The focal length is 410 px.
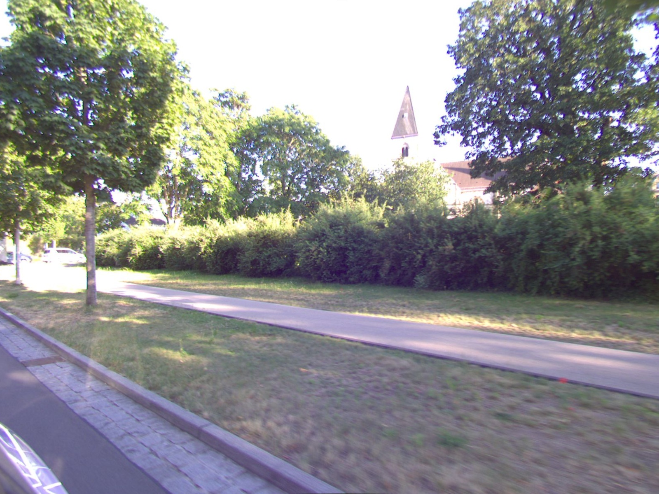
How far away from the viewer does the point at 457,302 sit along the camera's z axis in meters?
8.64

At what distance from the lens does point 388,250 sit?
37.1 feet

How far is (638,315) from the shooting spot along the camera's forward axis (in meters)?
6.50

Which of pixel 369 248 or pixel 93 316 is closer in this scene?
pixel 93 316

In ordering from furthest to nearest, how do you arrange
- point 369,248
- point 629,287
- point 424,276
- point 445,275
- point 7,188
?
point 7,188, point 369,248, point 424,276, point 445,275, point 629,287

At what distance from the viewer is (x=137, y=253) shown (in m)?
22.2

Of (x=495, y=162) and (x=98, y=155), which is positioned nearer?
(x=98, y=155)

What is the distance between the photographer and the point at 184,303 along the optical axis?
10425mm

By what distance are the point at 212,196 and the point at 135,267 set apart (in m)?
28.9

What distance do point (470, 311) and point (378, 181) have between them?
168 feet

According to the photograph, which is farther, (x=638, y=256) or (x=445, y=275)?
(x=445, y=275)

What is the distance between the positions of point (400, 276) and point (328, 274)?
2561 mm

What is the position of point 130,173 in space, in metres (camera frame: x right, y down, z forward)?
(-4.51, -1.62, 9.52)

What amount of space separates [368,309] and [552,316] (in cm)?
356

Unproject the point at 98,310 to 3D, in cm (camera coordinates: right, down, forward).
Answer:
(-505, 134, 918)

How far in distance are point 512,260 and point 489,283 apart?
3.17 feet

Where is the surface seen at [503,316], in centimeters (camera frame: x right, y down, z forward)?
(316, 122, 732)

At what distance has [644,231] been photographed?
7.24 meters

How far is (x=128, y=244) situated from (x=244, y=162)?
3284 centimetres

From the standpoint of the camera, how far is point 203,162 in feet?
151

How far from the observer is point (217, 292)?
13.0 meters

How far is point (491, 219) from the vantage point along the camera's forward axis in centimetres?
948

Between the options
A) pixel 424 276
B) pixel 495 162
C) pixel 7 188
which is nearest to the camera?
pixel 424 276
